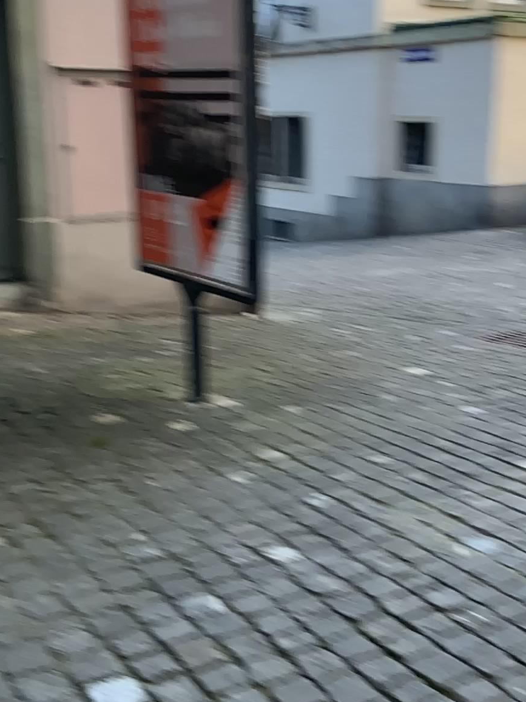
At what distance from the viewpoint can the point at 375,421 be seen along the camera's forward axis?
13.0 ft

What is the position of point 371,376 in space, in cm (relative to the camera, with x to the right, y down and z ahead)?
(53, 12, 471)

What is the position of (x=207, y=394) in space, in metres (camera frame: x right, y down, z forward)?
(-0.24, 0.19, 4.24)

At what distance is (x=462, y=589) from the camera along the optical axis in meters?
2.52

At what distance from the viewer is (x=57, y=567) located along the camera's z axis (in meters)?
2.57

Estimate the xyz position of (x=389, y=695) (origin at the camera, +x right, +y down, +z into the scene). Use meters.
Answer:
(0.27, 0.73, 2.05)

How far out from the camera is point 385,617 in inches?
93.3

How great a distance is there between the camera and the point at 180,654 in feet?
7.16

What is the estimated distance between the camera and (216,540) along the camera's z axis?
9.06 ft

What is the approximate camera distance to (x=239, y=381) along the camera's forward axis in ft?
14.8

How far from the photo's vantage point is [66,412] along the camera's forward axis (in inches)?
153

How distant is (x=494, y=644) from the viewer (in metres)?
2.26
